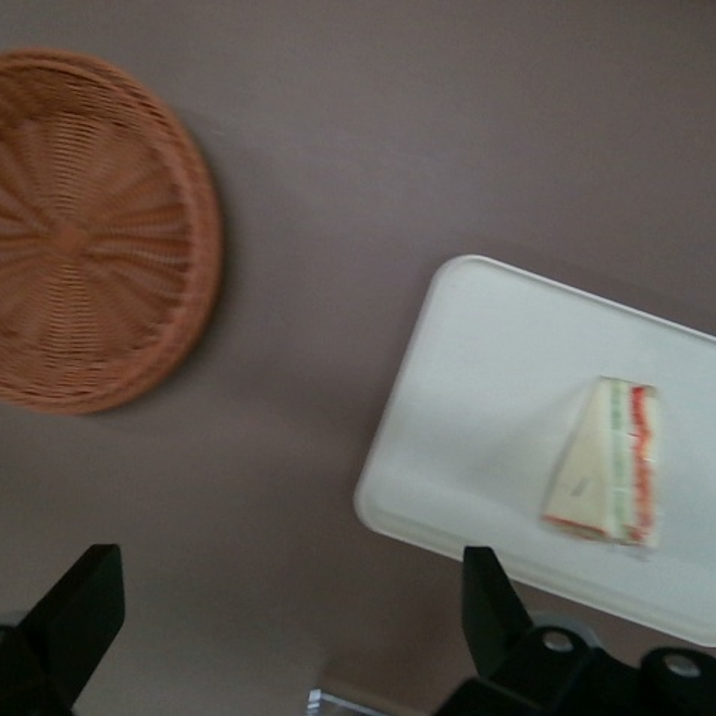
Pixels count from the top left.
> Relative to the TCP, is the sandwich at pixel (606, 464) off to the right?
yes
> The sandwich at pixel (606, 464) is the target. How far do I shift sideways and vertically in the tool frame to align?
It's 9.8 inches right and 3.6 inches down in the gripper's frame.
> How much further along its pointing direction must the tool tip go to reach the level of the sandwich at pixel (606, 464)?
The sandwich at pixel (606, 464) is 13.2 inches ahead.
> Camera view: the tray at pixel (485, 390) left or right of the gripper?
Going by the photo, right.
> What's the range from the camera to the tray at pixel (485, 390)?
Looks like 20.2 inches.
